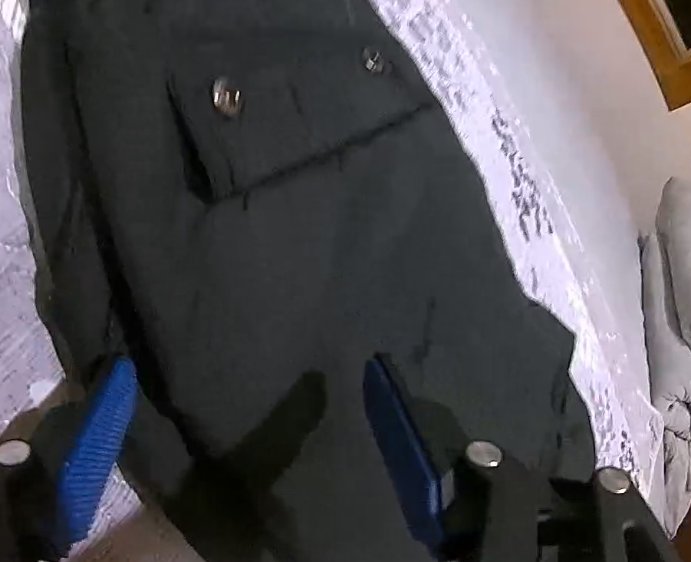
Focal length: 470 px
Query: Where along the depth axis is the dark pants @ (248,173), counting from the camera? A rough figure will do.
Result: 13 centimetres
